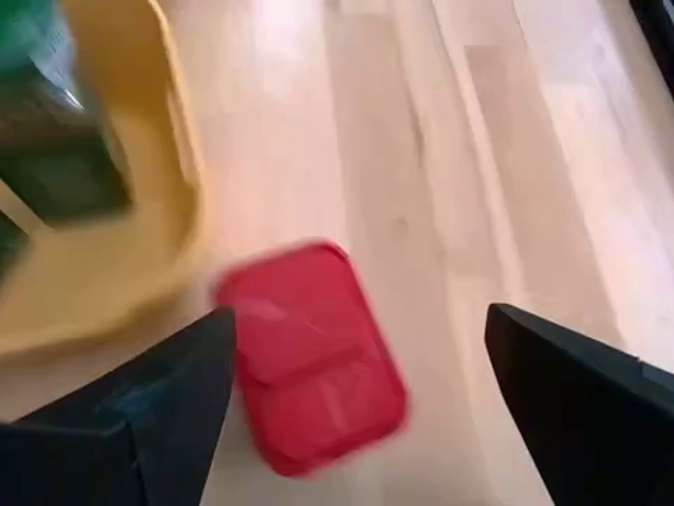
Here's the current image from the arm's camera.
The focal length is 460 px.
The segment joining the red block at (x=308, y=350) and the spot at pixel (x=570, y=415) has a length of 7.2 centimeters.
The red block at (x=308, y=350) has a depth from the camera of 13.2 centimeters.
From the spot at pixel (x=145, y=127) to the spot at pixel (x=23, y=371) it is 13.1 centimeters.
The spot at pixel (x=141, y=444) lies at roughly 6.2 centimeters from the camera.
